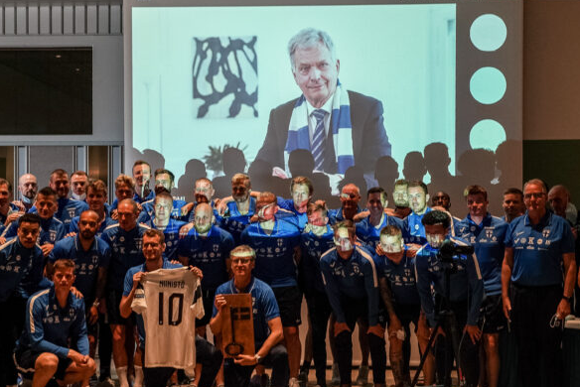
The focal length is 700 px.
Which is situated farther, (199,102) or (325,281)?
(199,102)

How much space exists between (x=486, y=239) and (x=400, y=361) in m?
1.22

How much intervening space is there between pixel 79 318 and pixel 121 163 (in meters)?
3.44

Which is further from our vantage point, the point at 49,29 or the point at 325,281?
the point at 49,29

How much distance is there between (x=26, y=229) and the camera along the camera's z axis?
5.35m

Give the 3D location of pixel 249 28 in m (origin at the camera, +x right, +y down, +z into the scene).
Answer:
(-0.45, -1.84, 7.83)

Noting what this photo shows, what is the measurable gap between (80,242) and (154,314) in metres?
0.88

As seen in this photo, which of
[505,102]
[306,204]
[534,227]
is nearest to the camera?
[534,227]

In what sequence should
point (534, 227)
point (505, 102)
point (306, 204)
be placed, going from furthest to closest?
point (505, 102), point (306, 204), point (534, 227)

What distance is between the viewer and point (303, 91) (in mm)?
7825

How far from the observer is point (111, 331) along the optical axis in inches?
240

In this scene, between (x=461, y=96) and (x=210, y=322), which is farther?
(x=461, y=96)

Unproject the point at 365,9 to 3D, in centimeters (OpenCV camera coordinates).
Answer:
(84, -203, 781)

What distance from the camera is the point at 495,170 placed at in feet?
25.4

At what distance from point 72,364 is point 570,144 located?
602 centimetres

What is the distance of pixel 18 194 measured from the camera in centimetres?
904

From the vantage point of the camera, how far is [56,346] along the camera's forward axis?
5.34 metres

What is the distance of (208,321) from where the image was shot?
246 inches

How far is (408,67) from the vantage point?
779 cm

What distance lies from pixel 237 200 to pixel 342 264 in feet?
4.08

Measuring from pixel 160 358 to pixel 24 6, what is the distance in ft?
17.1

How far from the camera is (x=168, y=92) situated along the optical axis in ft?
25.6

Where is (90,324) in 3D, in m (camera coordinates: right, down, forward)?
(-1.69, 1.12, 5.92)
